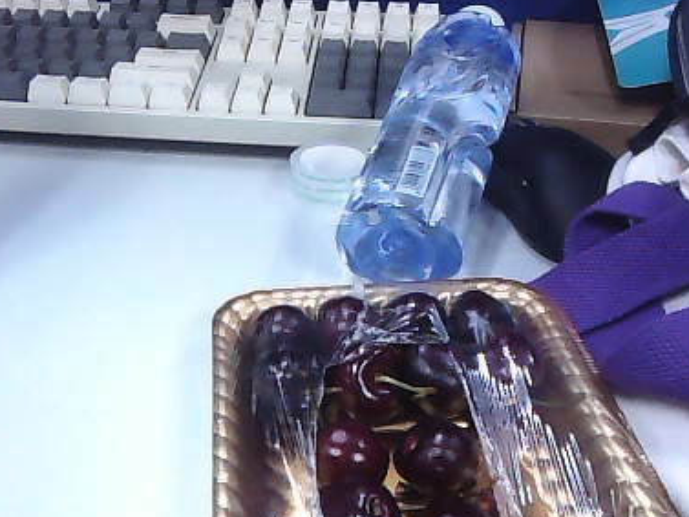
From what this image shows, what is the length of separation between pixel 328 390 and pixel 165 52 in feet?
0.99

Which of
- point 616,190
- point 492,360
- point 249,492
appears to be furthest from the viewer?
point 616,190

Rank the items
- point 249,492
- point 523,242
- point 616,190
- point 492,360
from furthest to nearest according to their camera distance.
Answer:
point 523,242 → point 616,190 → point 492,360 → point 249,492

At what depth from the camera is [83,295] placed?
37.3 centimetres

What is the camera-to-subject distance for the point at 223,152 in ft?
1.63

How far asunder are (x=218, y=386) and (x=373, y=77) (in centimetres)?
25.2

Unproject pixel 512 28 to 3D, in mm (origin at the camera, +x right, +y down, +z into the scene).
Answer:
(117, -160, 609)

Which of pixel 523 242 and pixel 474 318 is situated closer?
pixel 474 318

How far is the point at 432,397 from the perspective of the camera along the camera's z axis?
290 millimetres

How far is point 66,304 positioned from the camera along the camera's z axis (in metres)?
0.36

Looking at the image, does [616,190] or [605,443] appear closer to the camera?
[605,443]

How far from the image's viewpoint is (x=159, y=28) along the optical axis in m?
0.54

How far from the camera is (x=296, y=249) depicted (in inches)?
16.15

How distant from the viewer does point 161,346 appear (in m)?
0.34

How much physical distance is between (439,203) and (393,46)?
7.52 inches

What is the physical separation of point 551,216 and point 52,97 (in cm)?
28.9

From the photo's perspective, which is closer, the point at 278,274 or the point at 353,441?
the point at 353,441

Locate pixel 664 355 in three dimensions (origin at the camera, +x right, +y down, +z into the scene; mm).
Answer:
(104, 32, 279)

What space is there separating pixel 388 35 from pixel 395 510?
354 mm

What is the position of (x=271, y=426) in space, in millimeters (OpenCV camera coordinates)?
(-25, 57, 278)

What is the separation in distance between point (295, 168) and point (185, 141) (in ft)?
0.29

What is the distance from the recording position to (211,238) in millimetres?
418

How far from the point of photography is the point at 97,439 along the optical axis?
0.30 m
